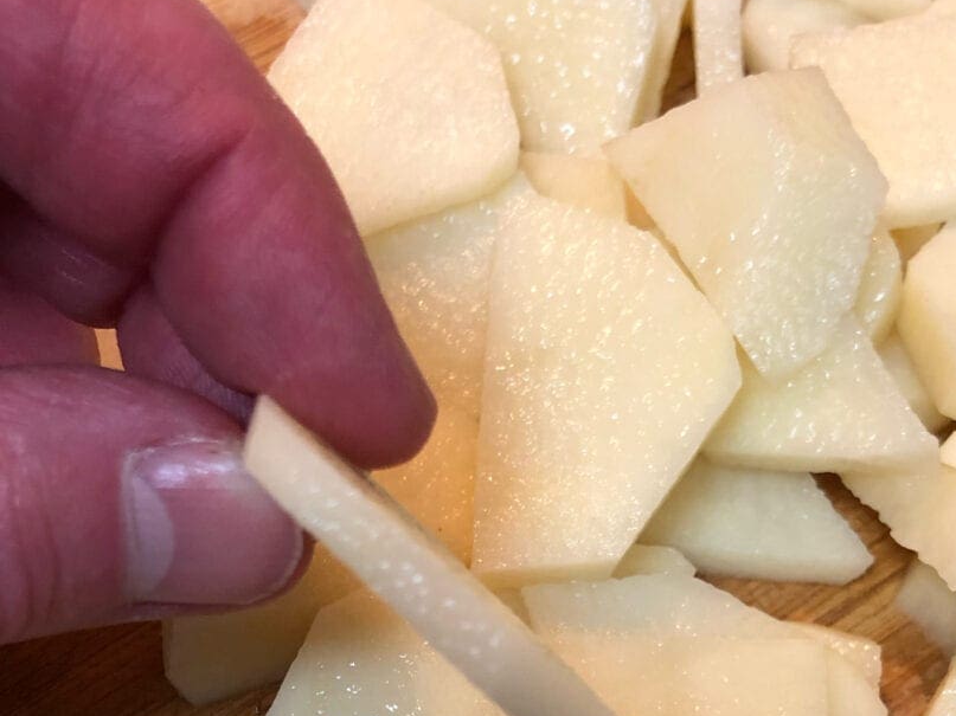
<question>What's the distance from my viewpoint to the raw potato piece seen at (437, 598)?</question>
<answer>5 inches</answer>
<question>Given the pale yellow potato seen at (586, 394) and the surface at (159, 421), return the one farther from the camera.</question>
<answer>the pale yellow potato seen at (586, 394)</answer>
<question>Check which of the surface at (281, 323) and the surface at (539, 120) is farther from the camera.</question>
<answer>the surface at (539, 120)</answer>
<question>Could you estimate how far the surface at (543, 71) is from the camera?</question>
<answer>9 inches</answer>
